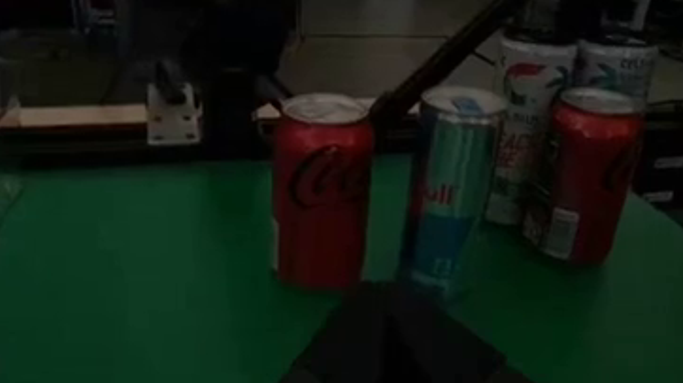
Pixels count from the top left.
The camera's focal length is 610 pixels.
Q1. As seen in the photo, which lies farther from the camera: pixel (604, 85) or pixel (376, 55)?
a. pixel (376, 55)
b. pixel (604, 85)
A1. a

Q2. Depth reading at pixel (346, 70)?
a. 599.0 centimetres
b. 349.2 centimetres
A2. b

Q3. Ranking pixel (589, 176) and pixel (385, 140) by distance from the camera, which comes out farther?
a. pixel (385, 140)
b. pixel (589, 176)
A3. a

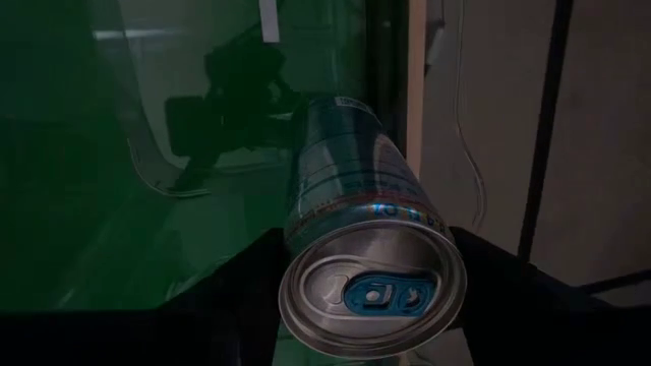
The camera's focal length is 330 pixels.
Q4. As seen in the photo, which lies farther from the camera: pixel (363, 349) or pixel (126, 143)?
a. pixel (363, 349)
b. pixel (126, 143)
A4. b

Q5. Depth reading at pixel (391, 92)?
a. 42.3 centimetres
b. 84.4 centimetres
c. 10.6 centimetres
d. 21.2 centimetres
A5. d

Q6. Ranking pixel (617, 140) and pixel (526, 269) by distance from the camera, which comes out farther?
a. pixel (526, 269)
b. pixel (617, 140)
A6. b

